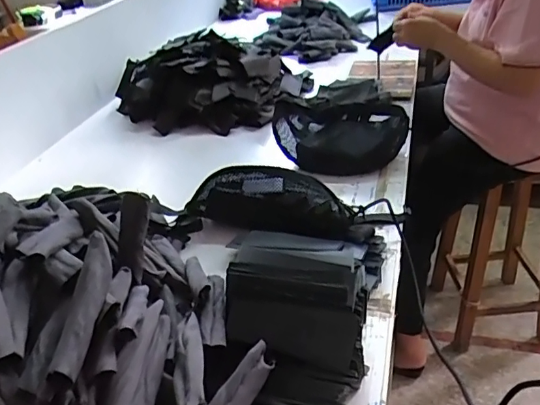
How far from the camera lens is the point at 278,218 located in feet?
2.675

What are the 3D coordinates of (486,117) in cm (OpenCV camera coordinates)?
(47.4, -18.5, 105.3)

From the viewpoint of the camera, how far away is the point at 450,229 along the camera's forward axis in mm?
1515

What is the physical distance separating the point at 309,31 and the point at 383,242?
1032 mm

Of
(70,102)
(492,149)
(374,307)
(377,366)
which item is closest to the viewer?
(377,366)

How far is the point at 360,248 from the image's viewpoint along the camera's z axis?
0.705 metres

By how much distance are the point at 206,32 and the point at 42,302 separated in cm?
99.7

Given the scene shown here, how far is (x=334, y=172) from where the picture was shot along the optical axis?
3.092 feet

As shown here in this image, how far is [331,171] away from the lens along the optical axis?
0.947m

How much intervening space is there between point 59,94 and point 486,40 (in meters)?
1.085

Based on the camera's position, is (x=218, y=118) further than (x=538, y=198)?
No

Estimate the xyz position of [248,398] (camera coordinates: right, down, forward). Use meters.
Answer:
(-0.022, 0.196, 0.483)

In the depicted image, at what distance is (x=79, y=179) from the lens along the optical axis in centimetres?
118.9

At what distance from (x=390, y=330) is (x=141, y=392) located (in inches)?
12.43

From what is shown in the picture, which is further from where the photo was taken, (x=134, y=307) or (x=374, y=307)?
(x=374, y=307)

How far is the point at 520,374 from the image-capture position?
1435mm

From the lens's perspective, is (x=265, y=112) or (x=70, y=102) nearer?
(x=265, y=112)

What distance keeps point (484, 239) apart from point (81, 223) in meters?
1.150

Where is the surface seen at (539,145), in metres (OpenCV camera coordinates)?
(0.589, -0.125, 1.055)

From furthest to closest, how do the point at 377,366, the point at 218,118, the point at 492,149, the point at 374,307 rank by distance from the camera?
the point at 218,118
the point at 492,149
the point at 374,307
the point at 377,366

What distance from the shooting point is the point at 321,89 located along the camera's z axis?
3.889 ft

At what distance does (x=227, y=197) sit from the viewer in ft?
2.721

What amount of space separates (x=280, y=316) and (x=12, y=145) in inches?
43.16
